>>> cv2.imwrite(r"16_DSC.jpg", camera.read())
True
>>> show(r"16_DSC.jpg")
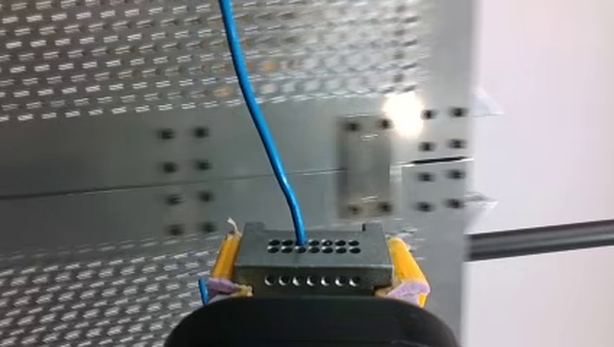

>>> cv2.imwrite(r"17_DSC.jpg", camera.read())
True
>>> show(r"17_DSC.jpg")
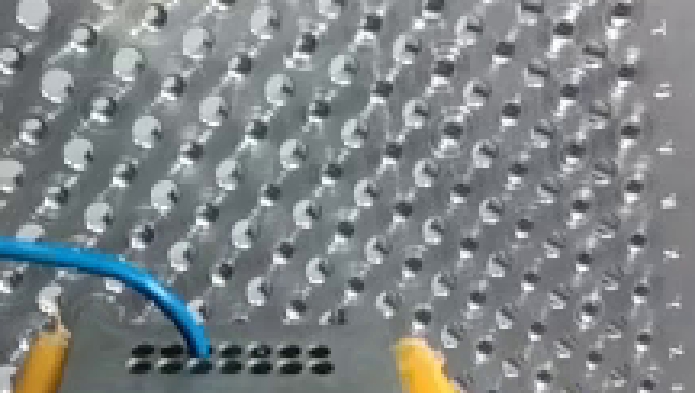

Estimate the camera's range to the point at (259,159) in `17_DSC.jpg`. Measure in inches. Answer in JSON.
{"result_in": 11.1}
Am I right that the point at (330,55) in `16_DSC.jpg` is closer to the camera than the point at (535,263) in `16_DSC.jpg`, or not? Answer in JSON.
{"result": true}
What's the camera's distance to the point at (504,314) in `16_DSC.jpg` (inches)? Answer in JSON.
{"result_in": 18.9}
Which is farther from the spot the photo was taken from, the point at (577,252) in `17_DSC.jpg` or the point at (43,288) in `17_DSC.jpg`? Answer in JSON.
{"result": "point at (577,252) in `17_DSC.jpg`"}
